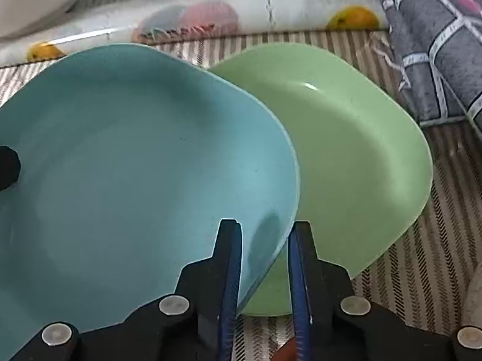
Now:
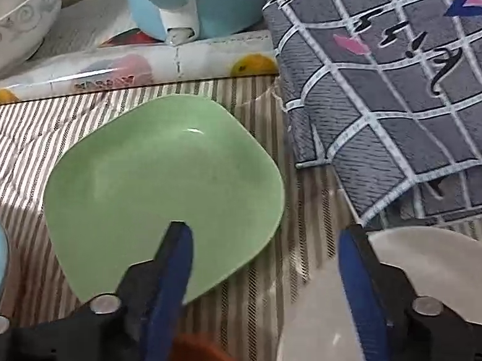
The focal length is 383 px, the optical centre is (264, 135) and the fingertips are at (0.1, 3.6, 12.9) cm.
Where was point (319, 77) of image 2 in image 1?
[454, 30]
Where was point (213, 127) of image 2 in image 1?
[333, 81]
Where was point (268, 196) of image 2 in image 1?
[413, 155]
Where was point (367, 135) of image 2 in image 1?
out of view
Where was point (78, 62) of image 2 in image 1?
[139, 10]
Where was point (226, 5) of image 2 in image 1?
out of view
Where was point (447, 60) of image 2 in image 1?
out of view
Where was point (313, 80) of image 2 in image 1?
[447, 33]
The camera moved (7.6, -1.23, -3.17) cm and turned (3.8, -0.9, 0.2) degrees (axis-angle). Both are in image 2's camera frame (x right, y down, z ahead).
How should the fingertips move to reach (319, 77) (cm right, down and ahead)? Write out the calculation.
In image 1: (454, 30)
Lens distortion: too large to triangulate
Estimated depth ≈ 22.2 cm
Right of the camera = (x - centre x) * depth / focal length = (319 - 264) * 22.2 / 383 = 3.2 cm
Down from the camera = (y - centre y) * depth / focal length = (77 - 135) * 22.2 / 383 = -3.4 cm
Offset = (right, down, depth) - fingertips = (3.2, -3.4, 22.2) - (0.1, 3.6, 12.9) = (3.1, -7.0, 9.3) cm
Would the fingertips close on that exact spot? no
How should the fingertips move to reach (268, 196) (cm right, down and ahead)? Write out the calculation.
In image 1: (413, 155)
Lens distortion: small
Without the rotation = (413, 155) rotated by (-3.8, 0.9, -0.2) degrees = (421, 180)
Disparity in x = 421 - 268 = 153 px
Pixels from centre = 421 - 264 = 157 px
Depth = (focal length * move right - pixels from centre * move ahead) / disparity = (383 * 7.6 - 157 * (-3.17)) / 153 = (2910.8 - (-497.69)) / 153 = 3408.49 / 153 = 22.3 cm
Right of the camera = (x - centre x) * depth / focal length = (268 - 264) * 22.3 / 383 = 0.2 cm
Down from the camera = (y - centre y) * depth / focal length = (196 - 135) * 22.3 / 383 = 3.6 cm
Offset = (right, down, depth) - fingertips = (0.2, 3.6, 22.3) - (0.1, 3.6, 12.9) = (0.1, 0.0, 9.4) cm
Would the fingertips close on that exact spot? no
